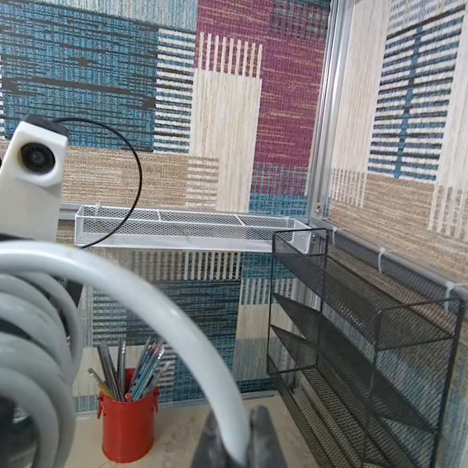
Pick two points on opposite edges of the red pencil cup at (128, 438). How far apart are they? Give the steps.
Actual size ≈ 11.1 cm
Opposite edges: (128, 401), (128, 462)
Apparent size = 462 - 401 = 61 px
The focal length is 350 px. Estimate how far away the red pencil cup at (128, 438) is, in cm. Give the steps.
Distance from the camera = focal length * actual size / apparent size = 350 * 11.1 / 61 = 63.7 cm
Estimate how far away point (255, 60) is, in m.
0.705
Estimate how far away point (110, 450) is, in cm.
62.0
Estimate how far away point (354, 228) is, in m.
0.686
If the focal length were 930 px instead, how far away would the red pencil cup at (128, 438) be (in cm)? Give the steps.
Distance from the camera = focal length * actual size / apparent size = 930 * 11.1 / 61 = 169.2 cm
